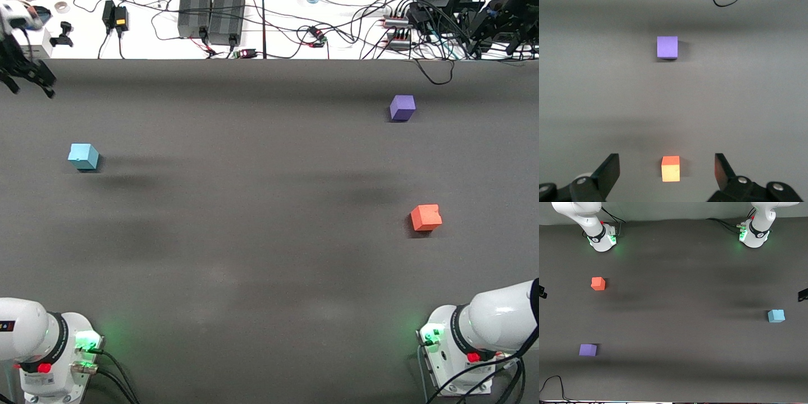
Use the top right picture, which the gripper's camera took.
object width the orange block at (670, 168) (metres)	0.06
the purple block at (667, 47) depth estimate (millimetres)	488
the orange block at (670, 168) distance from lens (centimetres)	55
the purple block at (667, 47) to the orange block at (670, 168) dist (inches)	15
